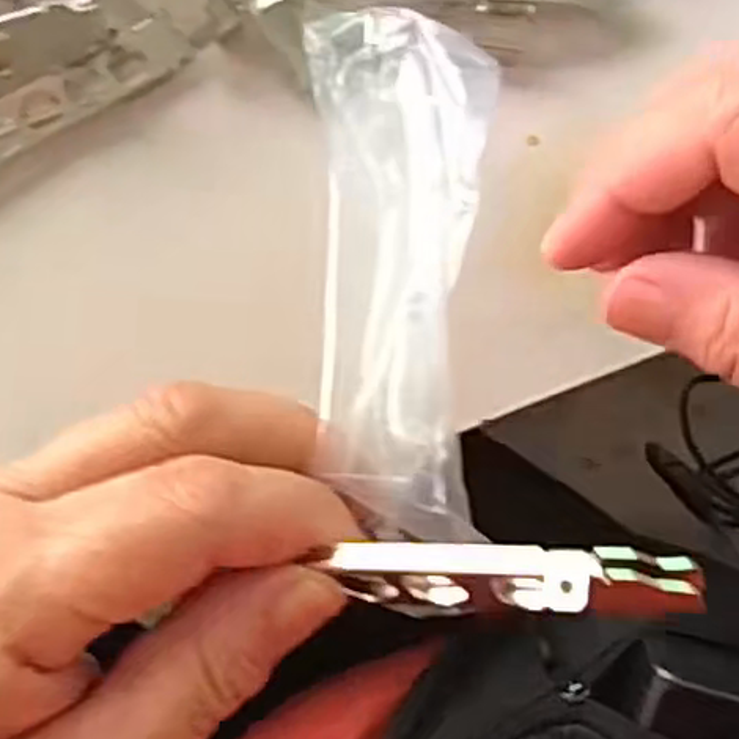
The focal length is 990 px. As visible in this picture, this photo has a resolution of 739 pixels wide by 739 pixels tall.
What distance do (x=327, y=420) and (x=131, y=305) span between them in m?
0.148

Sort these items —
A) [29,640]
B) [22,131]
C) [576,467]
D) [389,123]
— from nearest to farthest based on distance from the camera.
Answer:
[29,640] → [389,123] → [22,131] → [576,467]

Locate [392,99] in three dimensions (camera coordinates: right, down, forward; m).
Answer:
(0.007, -0.078, 0.279)

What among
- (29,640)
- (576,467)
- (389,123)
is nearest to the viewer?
(29,640)

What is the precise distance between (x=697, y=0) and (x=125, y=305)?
23.1cm

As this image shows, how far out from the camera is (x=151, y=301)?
348mm

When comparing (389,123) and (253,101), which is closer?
(389,123)

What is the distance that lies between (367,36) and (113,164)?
4.04 inches

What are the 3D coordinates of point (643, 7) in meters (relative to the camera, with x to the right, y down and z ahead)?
(0.100, -0.132, 0.341)

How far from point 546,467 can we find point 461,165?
0.937 feet

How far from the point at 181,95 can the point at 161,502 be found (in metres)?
0.188

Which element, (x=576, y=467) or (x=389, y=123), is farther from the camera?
(x=576, y=467)

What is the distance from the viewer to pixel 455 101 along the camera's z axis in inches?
10.84

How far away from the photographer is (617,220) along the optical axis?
0.637ft

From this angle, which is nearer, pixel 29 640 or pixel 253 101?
pixel 29 640

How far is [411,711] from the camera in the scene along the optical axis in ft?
1.214

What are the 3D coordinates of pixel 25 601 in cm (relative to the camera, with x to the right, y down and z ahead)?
(-6.0, 4.0, 18.6)

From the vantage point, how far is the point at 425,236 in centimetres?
26.0

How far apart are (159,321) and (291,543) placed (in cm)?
16.3

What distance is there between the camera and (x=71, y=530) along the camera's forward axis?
0.630 ft

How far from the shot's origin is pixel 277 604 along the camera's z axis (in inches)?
8.24

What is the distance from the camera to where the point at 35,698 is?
19.2 cm

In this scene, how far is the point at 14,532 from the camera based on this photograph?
0.192m
